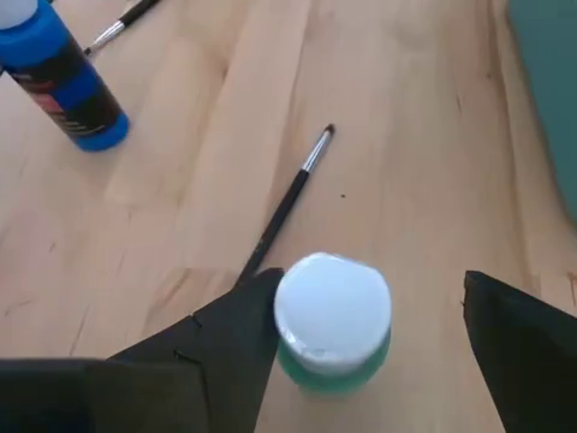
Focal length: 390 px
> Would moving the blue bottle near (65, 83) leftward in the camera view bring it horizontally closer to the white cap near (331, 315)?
No
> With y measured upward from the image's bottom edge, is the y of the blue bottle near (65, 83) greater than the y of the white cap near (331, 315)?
Yes
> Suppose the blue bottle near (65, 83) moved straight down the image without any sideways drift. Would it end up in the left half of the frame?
Yes
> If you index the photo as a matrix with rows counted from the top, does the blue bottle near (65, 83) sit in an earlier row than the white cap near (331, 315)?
Yes
